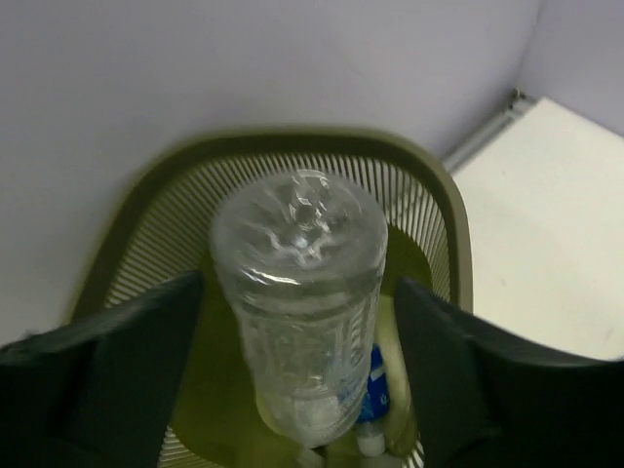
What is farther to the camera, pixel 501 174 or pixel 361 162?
pixel 501 174

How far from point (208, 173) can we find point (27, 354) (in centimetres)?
26.7

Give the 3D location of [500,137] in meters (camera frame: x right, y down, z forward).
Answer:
(0.286, -0.151, 0.578)

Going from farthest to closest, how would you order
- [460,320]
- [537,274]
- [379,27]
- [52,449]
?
[537,274] > [379,27] > [460,320] > [52,449]

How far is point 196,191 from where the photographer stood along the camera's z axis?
332 millimetres

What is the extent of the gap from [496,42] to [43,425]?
0.598m

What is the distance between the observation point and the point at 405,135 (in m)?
0.511

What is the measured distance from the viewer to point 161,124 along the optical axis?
283mm

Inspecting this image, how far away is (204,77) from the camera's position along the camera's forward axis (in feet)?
0.918

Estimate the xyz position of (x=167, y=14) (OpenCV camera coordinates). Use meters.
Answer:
(-0.090, -0.139, 0.236)

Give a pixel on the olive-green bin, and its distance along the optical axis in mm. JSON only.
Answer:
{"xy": [292, 141], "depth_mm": 287}

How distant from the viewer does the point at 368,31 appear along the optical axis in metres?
0.351

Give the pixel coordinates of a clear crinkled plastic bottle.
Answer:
(297, 292)

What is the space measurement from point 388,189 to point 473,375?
23.6cm

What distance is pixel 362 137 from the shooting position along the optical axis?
0.868ft

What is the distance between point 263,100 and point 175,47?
9.2 centimetres

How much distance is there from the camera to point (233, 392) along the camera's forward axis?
17.38 inches

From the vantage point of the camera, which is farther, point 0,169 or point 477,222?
point 477,222

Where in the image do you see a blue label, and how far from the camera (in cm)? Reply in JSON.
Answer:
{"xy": [375, 385], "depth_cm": 41.5}

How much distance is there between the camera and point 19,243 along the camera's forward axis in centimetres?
27.4
